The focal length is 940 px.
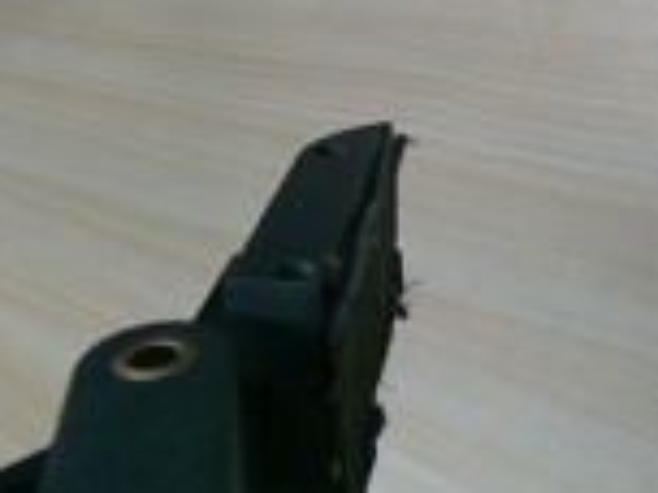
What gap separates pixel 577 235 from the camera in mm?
162

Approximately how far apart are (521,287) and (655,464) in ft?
0.128

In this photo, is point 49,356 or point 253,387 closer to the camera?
point 253,387

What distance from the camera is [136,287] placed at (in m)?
0.240

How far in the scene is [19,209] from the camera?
28.4cm

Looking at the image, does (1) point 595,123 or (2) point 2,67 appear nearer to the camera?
(1) point 595,123

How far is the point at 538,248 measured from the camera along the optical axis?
0.167 m

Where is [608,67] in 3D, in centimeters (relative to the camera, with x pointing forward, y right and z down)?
(16.5, 5.1, -3.3)

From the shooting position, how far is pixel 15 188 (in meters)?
0.289

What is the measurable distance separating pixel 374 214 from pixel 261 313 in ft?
0.060

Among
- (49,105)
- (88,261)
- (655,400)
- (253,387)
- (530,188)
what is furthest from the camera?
(49,105)

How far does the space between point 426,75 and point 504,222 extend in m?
0.040

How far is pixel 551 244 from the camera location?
165 millimetres

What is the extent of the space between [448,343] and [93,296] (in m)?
0.109

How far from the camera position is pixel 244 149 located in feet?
0.744

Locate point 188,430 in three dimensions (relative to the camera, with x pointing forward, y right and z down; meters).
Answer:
(0.065, -0.009, 0.012)

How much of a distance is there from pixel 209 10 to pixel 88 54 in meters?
0.050

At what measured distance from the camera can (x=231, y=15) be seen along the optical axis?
0.243m

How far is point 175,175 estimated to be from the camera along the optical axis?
0.792 feet

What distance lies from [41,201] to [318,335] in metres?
0.219

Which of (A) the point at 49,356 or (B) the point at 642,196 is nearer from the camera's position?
(B) the point at 642,196

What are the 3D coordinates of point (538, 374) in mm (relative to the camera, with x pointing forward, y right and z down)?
(162, 36, 22)

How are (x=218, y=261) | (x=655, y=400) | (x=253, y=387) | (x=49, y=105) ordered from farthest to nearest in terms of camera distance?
1. (x=49, y=105)
2. (x=218, y=261)
3. (x=655, y=400)
4. (x=253, y=387)
